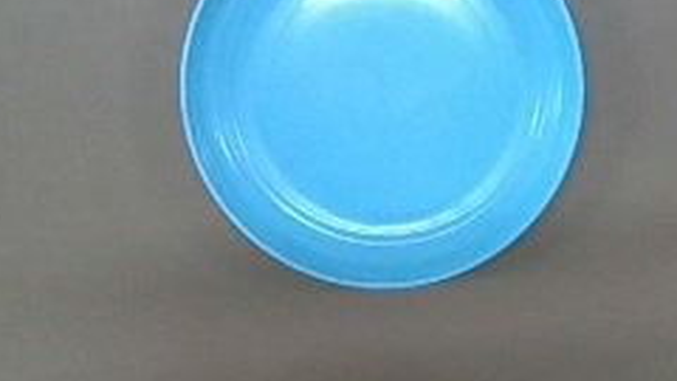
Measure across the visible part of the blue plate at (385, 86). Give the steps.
Physical size ≈ 19.7 cm
Edges: (181, 88), (585, 88)
Apparent size = 585 − 181 = 404 px
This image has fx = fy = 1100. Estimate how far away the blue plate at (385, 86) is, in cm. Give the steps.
Depth = focal length × physical size ÷ apparent size = 1100 × 19.7 ÷ 404 = 53.6 cm
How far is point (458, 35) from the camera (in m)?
0.548
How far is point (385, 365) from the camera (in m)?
0.579
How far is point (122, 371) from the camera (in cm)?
57.8
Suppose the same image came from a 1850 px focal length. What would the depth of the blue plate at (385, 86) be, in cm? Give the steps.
Depth = focal length × physical size ÷ apparent size = 1850 × 19.7 ÷ 404 = 90.2 cm
